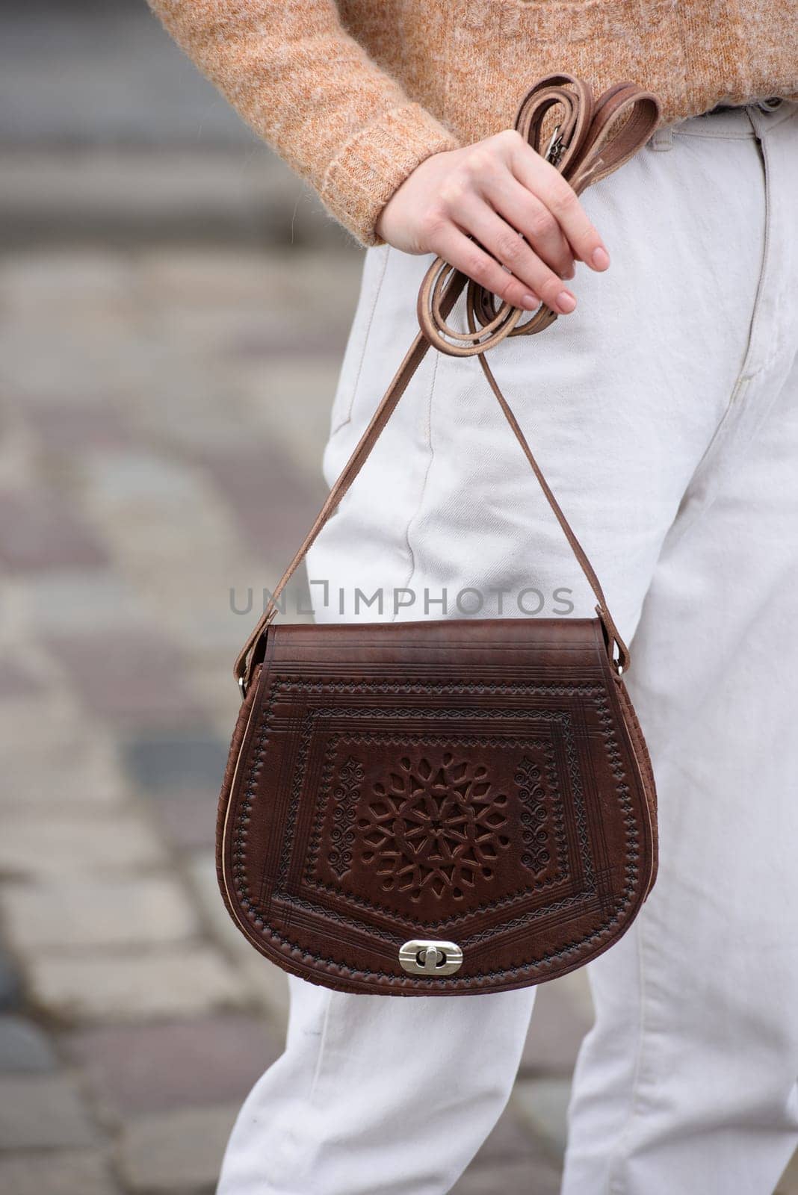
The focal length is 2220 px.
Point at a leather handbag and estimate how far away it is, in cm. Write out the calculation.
Location: (446, 727)
Edge pixels: (396, 992), (568, 75)
Size in the image = √((568 − 396)² + (992 − 75)²) = 933 px
Actual size ≈ 48.8 cm
Depth = focal length × actual size / size in the image = 2220 × 48.8 / 933 = 116.1 cm
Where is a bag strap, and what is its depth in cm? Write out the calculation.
Location: (491, 323)
Edge pixels: (243, 691), (620, 84)
Size in the image = √((620 − 243)² + (691 − 84)²) = 715 px
Actual size ≈ 35.8 cm
Depth = focal length × actual size / size in the image = 2220 × 35.8 / 715 = 111.2 cm
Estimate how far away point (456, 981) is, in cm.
117.3
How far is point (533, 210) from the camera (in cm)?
108.4
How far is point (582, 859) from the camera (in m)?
1.16
